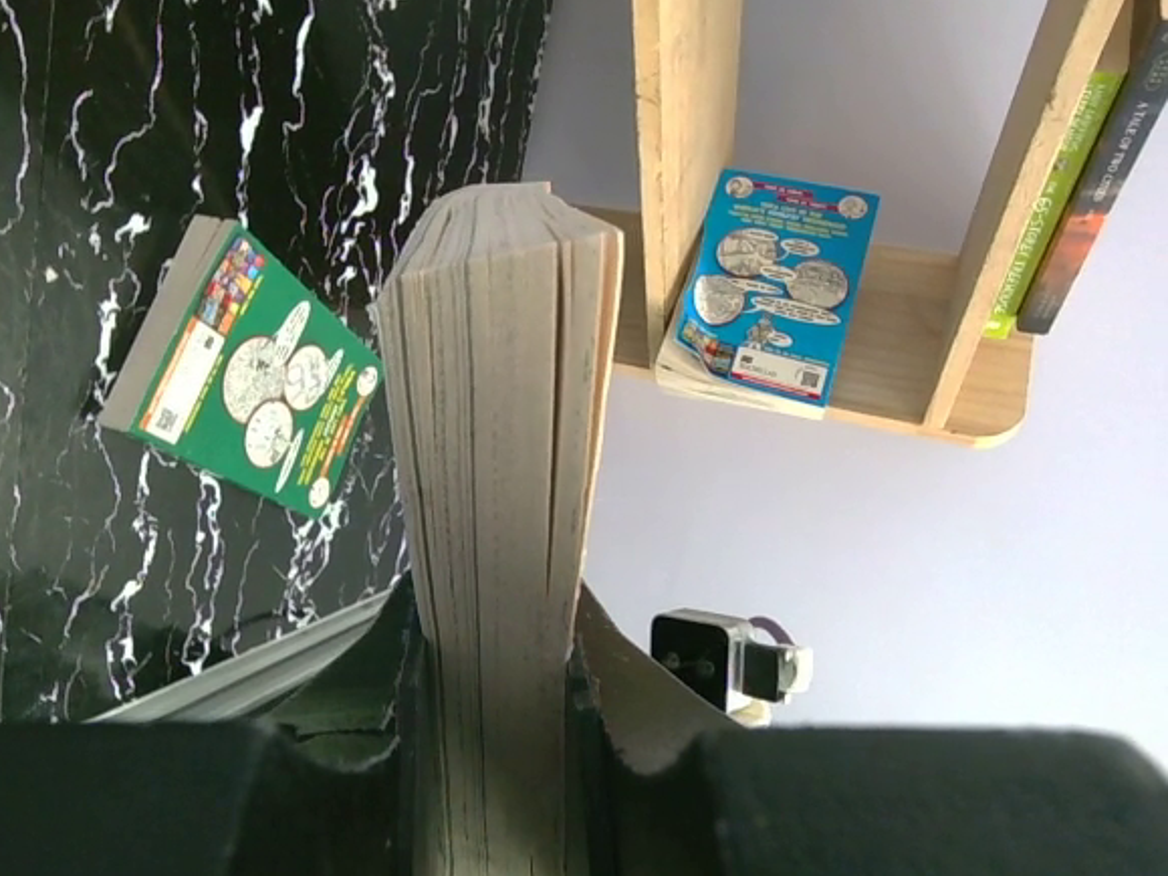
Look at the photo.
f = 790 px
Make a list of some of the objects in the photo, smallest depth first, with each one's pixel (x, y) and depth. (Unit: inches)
- green book: [1102, 89], 16.6 in
- green book: [235, 370], 18.4 in
- blue book: [767, 303], 23.9 in

